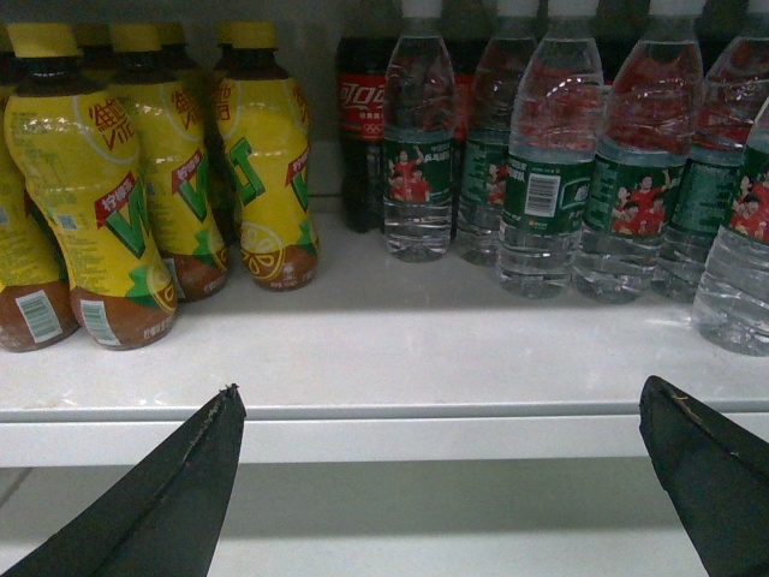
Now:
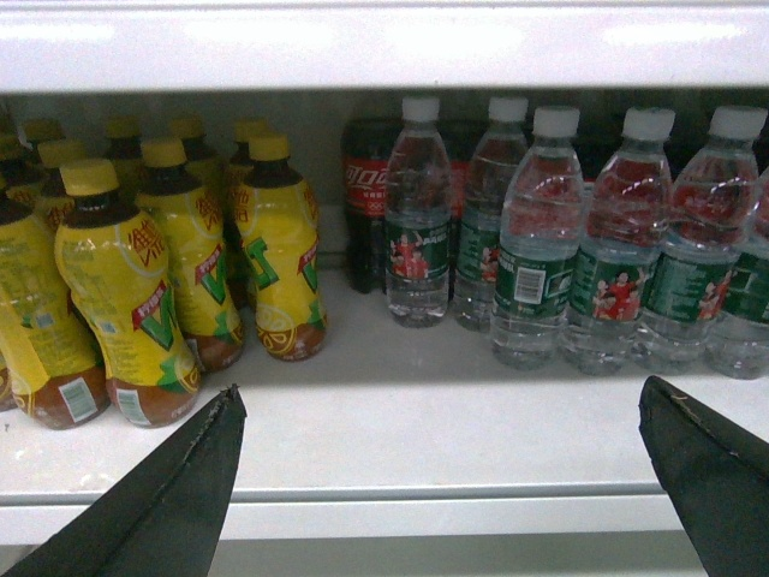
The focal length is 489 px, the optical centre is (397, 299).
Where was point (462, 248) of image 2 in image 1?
[466, 170]
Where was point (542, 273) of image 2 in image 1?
[556, 179]
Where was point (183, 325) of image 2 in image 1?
[159, 240]
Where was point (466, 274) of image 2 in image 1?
[471, 198]
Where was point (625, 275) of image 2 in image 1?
[649, 180]
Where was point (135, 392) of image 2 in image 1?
[101, 303]
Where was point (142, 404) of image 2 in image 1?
[109, 319]
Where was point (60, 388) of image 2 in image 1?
[17, 300]
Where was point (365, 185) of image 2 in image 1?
[362, 105]
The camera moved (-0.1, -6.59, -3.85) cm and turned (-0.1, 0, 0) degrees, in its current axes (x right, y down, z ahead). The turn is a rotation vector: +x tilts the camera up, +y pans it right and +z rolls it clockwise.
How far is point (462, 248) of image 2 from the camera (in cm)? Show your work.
In image 1: (466, 170)
Lens distortion: small
Without the rotation = (466, 170) rotated by (0.1, 0, 0) degrees = (466, 169)
Disparity in y = 169 − 248 = -79 px
Pixels from centre = 169 − 299 = -130 px
Depth = (focal length × move down − pixels from centre × move ahead) ÷ disparity = (489 × (-6.59) − (-130) × (-3.85)) ÷ (-79) = (-3222.51 − 500.5) ÷ (-79) = -3723.01 ÷ (-79) = 47.1 cm
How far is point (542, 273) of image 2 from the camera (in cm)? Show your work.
In image 1: (556, 179)
Lens distortion: small
Without the rotation = (556, 179) rotated by (0.1, 0, 0) degrees = (556, 178)
Disparity in y = 178 − 273 = -95 px
Pixels from centre = 178 − 299 = -121 px
Depth = (focal length × move down − pixels from centre × move ahead) ÷ disparity = (489 × (-6.59) − (-121) × (-3.85)) ÷ (-95) = (-3222.51 − 465.85) ÷ (-95) = -3688.36 ÷ (-95) = 38.8 cm
